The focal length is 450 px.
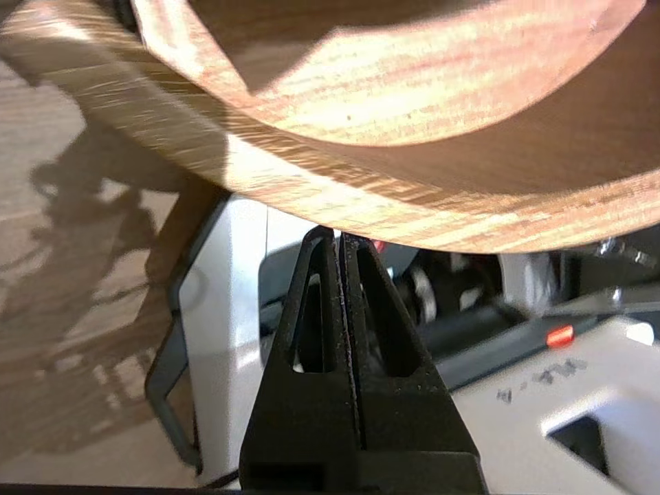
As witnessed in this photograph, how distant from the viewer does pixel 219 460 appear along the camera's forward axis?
0.532 metres

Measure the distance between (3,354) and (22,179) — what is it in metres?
0.302

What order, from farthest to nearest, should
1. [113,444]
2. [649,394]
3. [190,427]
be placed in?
[113,444]
[190,427]
[649,394]

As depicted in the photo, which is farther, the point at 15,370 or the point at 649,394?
the point at 15,370

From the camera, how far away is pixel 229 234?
0.482 m

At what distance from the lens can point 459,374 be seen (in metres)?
0.313

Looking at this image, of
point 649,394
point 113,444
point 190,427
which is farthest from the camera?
point 113,444

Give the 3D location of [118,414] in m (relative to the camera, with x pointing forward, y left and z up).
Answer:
(0.810, 0.398, -0.315)

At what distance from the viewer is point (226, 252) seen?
0.488m

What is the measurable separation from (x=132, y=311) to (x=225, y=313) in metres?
0.341

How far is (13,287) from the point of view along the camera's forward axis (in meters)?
0.692

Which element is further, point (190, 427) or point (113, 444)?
point (113, 444)

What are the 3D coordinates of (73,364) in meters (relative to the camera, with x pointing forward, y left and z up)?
(0.756, 0.453, -0.206)

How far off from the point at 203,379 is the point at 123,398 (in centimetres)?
37.8

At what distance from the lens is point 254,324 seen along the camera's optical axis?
1.723ft

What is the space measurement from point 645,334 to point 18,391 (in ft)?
2.920

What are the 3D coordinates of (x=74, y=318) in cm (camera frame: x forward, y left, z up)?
(73.6, 43.8, -12.2)

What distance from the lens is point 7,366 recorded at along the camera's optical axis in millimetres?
722

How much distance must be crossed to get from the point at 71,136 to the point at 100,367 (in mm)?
402

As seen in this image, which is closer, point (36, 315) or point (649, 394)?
point (649, 394)

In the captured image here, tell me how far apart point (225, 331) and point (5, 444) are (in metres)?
0.575

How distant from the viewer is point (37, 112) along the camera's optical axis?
643 mm

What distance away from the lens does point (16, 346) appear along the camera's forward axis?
0.718 meters
